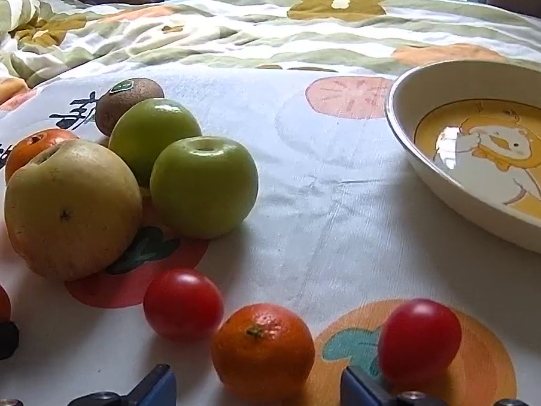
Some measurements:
Q1. If the robot turned its wrist camera as little as possible so that the tomato seen at [181, 302] ended up dead centre, would it turn left or right?
A1. left

Q2. After turning the picture upside down, would the green apple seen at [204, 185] end up nearer the bottom edge than the tomato seen at [181, 302]?
A2. yes

